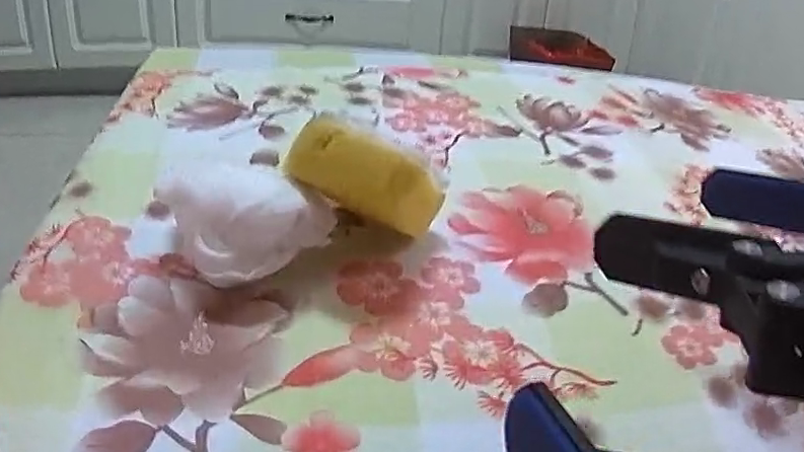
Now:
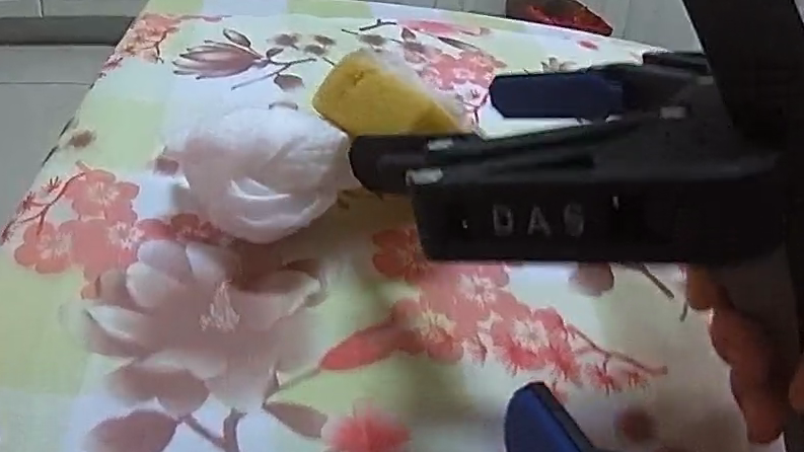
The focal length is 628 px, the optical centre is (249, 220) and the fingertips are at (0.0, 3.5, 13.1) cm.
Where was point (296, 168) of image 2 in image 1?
[257, 226]
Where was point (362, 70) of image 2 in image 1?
[331, 133]
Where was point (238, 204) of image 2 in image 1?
[203, 258]
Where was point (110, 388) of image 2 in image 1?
[99, 402]
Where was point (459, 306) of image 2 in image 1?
[415, 329]
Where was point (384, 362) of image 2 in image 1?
[341, 379]
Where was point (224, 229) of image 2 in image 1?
[200, 271]
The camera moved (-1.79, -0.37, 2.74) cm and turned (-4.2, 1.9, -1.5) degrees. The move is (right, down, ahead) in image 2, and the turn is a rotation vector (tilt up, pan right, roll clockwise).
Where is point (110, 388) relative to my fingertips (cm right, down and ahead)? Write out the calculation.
Match in image 1: (99, 402)
Lens distortion: too large to triangulate
Depth by eye ≈ 17.5 cm
Right of the camera ≈ -4.0 cm
Down from the camera ≈ 4.9 cm
Offset = (right, down, depth) - fingertips = (-4.0, 4.9, 17.5) - (0.0, 3.5, 13.1) = (-4.0, 1.4, 4.4) cm
Between the fingers? no
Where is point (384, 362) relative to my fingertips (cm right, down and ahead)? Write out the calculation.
Match in image 1: (341, 379)
Lens distortion: small
Corrected for the turn = (341, 379) rotated by (4.2, -1.9, 1.5) degrees = (315, 332)
Disparity in x = 315 - 384 = -69 px
Pixels from centre = 315 - 249 = 66 px
Depth = (focal length × move right - pixels from centre × move ahead) / disparity = (628 × (-1.79) - 66 × 2.74) / (-69) = (-1124.12 - 180.84) / (-69) = -1304.96 / (-69) = 18.9 cm
Right of the camera ≈ 4.2 cm
Down from the camera ≈ 4.4 cm
Offset = (right, down, depth) - fingertips = (4.2, 4.4, 18.9) - (0.0, 3.5, 13.1) = (4.2, 0.9, 5.8) cm
Between the fingers? no
